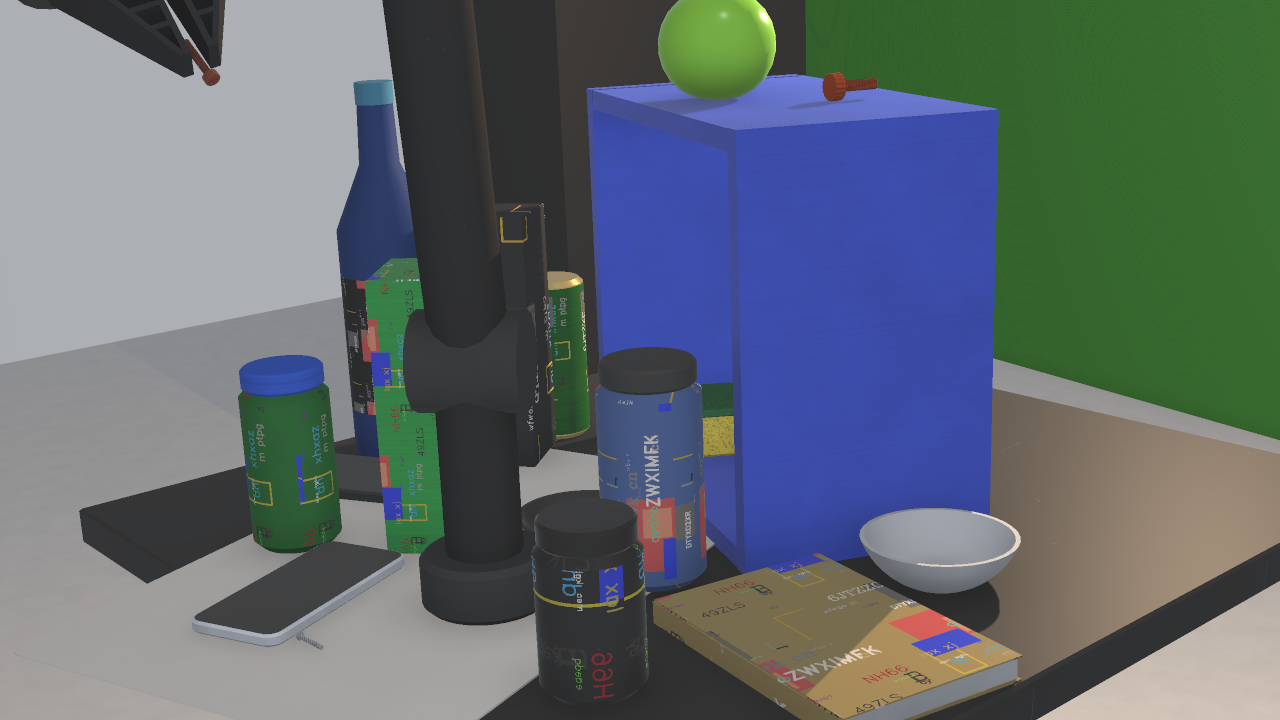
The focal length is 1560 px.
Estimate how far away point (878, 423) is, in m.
1.019
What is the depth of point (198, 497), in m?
1.202
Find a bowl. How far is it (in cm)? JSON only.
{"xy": [939, 547], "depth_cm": 102.8}
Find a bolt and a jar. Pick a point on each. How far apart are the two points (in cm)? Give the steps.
Bolt: at (840, 86), depth ≈ 107.0 cm
Jar: at (590, 602), depth ≈ 82.8 cm
Gap across the image ≈ 35.6 cm
Depth gap = 107.0 - 82.8 = 24.2 cm
Total distance = √(gap across the image² + depth gap²) = √(35.6² + 24.2²) = 43.0 cm
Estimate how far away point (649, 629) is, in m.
0.943
